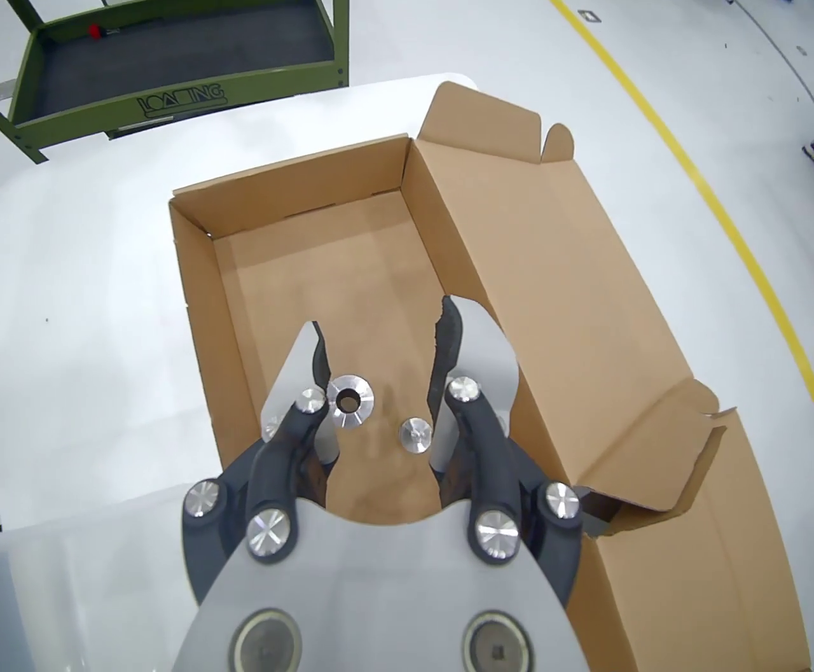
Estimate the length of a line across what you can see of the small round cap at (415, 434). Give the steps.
Real size: about 3.0 cm
Edge pixels: (415, 417), (415, 454)
Size in the image = 454 - 417 = 37 px
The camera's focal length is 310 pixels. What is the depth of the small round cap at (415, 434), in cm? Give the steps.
Depth = focal length * real size / size in the image = 310 * 3.0 / 37 = 25.1 cm
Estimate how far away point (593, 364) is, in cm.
26.1
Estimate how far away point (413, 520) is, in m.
0.248
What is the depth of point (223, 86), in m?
0.555
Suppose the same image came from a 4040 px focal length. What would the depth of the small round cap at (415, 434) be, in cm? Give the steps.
Depth = focal length * real size / size in the image = 4040 * 3.0 / 37 = 327.6 cm
